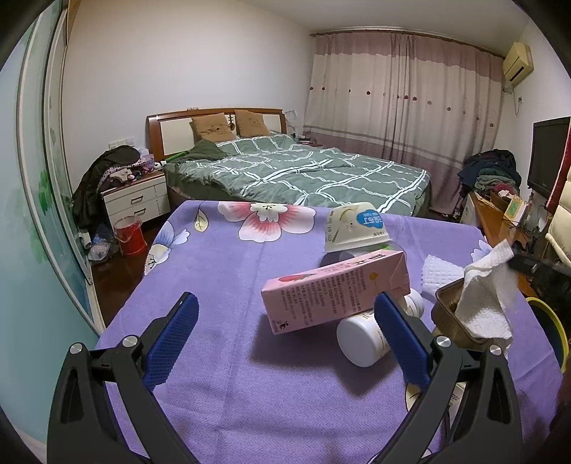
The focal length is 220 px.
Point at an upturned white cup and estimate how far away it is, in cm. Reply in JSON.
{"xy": [357, 228], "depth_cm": 23.9}
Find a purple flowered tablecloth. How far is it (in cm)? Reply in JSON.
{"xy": [221, 271], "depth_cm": 26.4}
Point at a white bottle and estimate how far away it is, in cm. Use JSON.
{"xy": [360, 339], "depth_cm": 14.6}
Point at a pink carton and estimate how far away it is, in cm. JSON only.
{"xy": [332, 288], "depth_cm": 16.2}
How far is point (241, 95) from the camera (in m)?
2.266
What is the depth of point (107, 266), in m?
1.314
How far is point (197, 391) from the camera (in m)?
0.132
